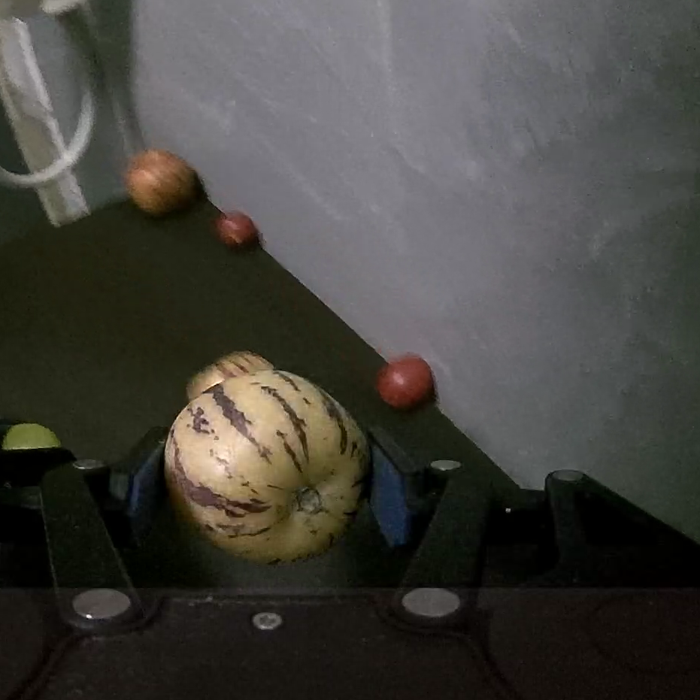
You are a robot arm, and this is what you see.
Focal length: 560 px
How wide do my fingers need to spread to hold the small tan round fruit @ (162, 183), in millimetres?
65 millimetres

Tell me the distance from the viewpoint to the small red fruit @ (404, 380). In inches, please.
12.2 inches

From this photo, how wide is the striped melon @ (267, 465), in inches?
1.8 inches

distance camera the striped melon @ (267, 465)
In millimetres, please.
114 millimetres

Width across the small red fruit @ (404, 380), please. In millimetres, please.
32 millimetres

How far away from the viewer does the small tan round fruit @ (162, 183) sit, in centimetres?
50.9 centimetres

